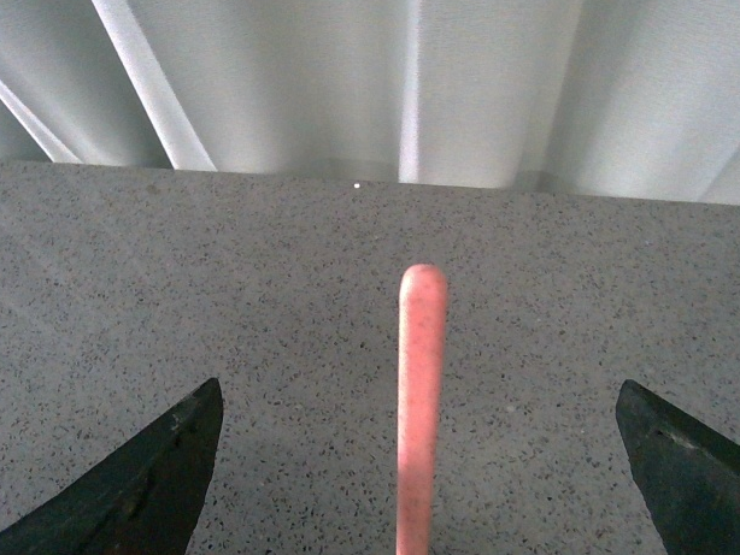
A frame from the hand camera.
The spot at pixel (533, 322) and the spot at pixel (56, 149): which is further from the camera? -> the spot at pixel (56, 149)
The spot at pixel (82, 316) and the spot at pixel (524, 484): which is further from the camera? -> the spot at pixel (82, 316)
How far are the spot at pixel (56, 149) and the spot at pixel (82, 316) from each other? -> 0.180 metres
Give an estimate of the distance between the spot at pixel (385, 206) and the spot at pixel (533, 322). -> 0.139 metres
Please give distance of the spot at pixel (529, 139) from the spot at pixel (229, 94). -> 0.216 metres
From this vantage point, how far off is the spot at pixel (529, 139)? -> 0.342 metres
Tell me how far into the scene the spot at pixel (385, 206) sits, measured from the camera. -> 0.366 metres
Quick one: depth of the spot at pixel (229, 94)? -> 0.342 metres
